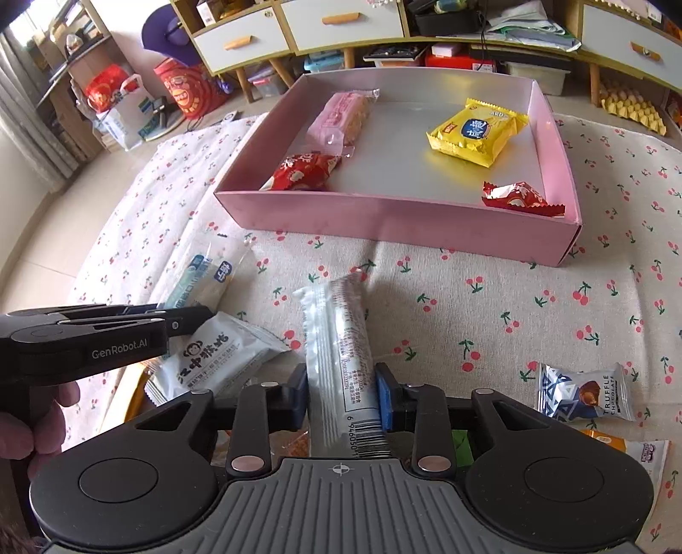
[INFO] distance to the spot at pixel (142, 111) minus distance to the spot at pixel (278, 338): 1017 millimeters.
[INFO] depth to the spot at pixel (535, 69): 657 millimeters.
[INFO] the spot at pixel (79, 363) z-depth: 99 millimeters.
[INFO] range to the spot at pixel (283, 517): 42 millimeters.
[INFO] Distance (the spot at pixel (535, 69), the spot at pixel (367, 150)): 887 millimeters.
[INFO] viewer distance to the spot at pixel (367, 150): 264 millimeters.
